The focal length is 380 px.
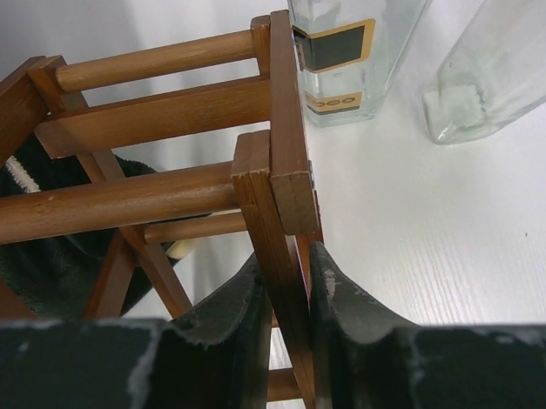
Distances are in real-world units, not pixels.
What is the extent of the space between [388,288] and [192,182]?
24.9 cm

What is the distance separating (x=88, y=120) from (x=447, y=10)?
30.6 centimetres

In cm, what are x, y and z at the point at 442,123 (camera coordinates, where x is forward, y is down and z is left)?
(30.9, -6.9, -14.4)

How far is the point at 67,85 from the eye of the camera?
0.172 meters

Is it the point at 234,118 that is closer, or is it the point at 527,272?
the point at 234,118

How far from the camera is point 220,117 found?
6.74 inches

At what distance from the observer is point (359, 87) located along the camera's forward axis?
235 mm

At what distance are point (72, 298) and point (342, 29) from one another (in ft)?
0.795

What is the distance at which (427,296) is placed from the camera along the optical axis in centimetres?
30.0

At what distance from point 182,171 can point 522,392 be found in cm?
8.8

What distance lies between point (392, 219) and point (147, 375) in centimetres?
29.8

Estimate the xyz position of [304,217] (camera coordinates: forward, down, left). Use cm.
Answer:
(9.4, 0.3, -0.8)

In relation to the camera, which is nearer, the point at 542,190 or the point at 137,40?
the point at 542,190

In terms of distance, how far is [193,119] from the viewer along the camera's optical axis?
0.564ft

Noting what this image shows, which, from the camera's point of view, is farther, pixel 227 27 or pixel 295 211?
pixel 227 27

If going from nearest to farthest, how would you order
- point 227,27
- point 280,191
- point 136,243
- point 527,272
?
point 280,191
point 136,243
point 527,272
point 227,27

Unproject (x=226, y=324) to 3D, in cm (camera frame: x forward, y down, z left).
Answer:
(7.4, 2.3, 0.9)

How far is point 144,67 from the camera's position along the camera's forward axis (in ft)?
0.546

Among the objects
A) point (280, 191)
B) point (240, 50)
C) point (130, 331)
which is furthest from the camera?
point (240, 50)

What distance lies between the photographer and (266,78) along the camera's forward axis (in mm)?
161

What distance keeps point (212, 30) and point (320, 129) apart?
136 mm

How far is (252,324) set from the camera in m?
0.074

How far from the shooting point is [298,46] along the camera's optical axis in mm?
189
